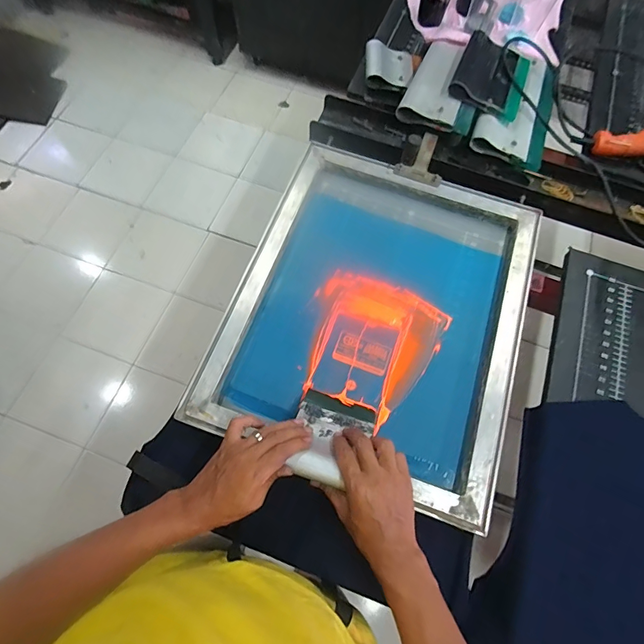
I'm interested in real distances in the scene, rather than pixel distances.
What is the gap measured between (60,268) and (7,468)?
28.56 inches

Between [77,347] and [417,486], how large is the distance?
1.302 m

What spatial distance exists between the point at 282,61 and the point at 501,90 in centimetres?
142.9

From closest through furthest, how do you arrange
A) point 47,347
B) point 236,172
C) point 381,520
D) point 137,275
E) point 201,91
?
1. point 381,520
2. point 47,347
3. point 137,275
4. point 236,172
5. point 201,91

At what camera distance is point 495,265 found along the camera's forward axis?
65.1cm

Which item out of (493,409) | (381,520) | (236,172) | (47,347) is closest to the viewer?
(381,520)

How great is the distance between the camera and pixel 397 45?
841 mm

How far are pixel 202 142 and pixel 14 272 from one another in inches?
35.60

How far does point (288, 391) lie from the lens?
567mm

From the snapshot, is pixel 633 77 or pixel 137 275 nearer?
pixel 633 77

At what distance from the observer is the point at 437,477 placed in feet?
1.749

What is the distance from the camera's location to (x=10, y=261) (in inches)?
60.98

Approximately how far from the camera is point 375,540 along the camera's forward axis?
0.426 metres

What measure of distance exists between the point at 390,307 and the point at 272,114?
156.6 cm

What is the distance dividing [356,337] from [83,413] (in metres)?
1.118

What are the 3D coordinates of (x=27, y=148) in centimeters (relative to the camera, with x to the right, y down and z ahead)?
(-124.4, -73.2, 170.2)

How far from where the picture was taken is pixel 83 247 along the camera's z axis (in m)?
1.583

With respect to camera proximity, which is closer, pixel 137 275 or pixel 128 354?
pixel 128 354

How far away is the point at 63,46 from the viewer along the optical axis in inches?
76.52

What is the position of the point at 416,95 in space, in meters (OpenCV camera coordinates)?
(0.164, -0.395, 0.697)

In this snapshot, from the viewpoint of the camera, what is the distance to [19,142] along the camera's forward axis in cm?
170.7

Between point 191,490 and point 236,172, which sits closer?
point 191,490

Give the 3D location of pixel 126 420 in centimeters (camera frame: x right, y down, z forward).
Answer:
(-64.9, 32.7, 134.7)
